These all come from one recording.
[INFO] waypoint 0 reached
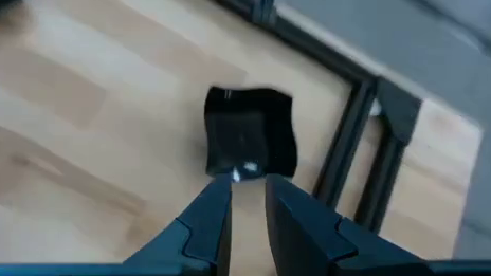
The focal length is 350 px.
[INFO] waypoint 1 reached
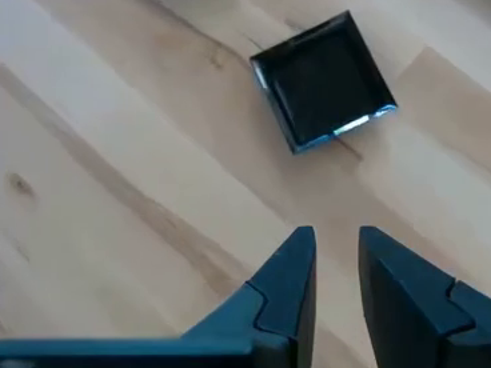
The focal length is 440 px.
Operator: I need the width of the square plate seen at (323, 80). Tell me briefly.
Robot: 0.064 m wide.
